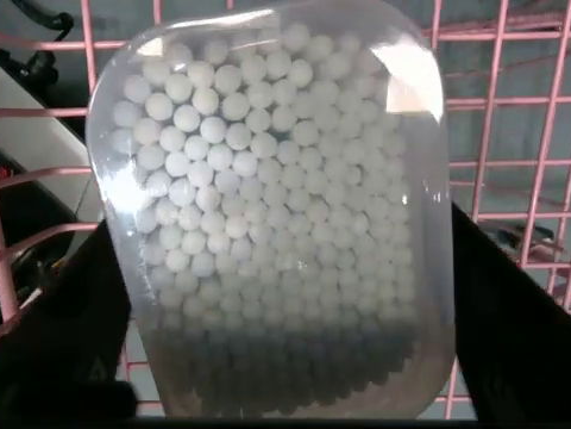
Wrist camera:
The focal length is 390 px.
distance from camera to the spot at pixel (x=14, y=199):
0.546 metres.
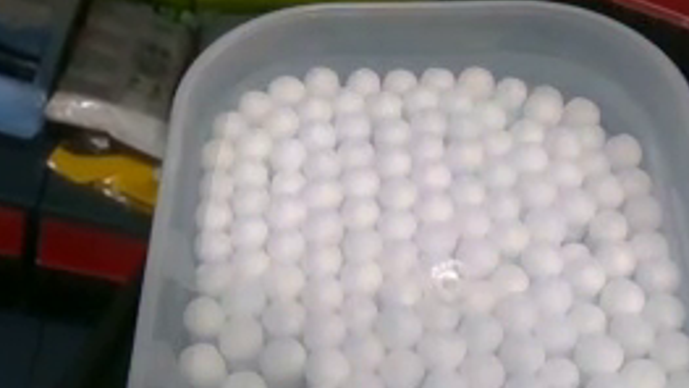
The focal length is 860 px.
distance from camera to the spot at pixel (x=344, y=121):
0.133 metres.
